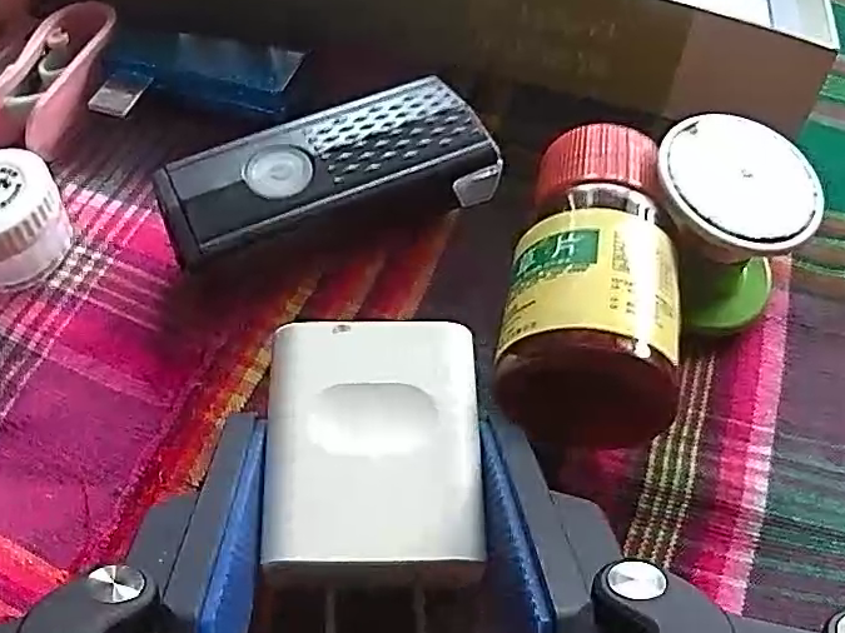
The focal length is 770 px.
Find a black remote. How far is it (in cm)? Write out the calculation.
Location: (333, 168)
Edge pixels: (164, 221), (486, 129)
Size in the image = √((486 − 164)² + (221 − 129)²) = 335 px
True size ≈ 6.4 cm
Distance from the camera = focal length × true size / size in the image = 770 × 6.4 / 335 = 14.7 cm
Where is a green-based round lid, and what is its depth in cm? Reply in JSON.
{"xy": [740, 187], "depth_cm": 12.8}
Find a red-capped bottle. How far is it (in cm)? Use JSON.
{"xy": [590, 293], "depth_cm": 11.5}
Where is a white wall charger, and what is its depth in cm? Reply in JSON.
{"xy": [377, 418], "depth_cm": 10.7}
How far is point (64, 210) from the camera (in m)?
0.160
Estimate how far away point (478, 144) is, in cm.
14.9
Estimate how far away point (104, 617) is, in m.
0.070
